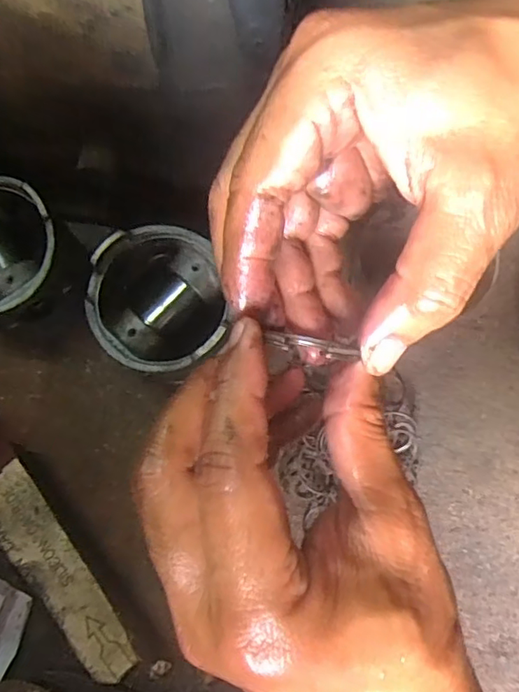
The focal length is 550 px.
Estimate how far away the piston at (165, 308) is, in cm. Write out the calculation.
Opposite edges: (156, 225), (156, 374)
True size ≈ 10.3 cm
Apparent size = 374 - 225 = 149 px
Distance = focal length · true size / apparent size = 550 · 10.3 / 149 = 38.0 cm
